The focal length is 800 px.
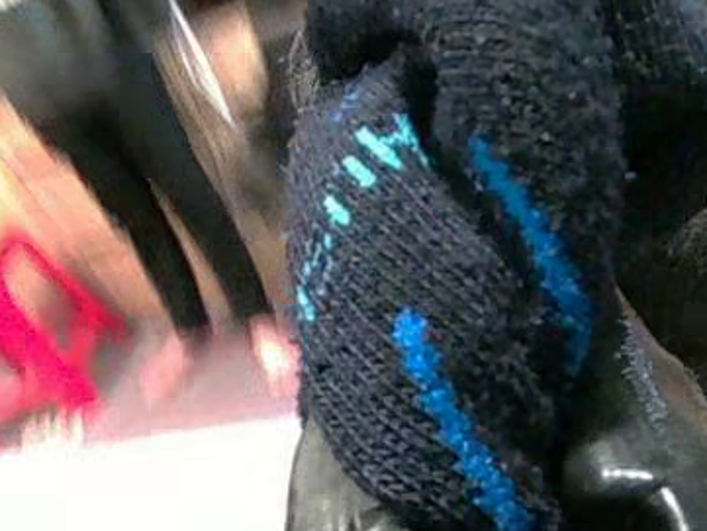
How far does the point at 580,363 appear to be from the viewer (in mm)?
61

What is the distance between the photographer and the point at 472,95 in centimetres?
5.6

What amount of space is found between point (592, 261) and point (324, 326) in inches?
0.82

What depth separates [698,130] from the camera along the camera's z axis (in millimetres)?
69

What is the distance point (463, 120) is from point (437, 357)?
0.056ft

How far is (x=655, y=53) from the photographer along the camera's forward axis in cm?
6.5

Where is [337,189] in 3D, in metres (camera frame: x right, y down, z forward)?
(-0.001, -0.006, 0.060)

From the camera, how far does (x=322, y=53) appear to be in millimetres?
71

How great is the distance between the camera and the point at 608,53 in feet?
0.195

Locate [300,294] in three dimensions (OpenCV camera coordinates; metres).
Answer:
(-0.004, 0.002, 0.060)

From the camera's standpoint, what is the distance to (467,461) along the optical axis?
55 millimetres

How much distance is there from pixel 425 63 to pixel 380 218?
0.041ft

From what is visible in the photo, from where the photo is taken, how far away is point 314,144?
6.3cm

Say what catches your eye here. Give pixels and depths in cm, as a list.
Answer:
- balled dark-blue sock (490, 206): 5.6 cm
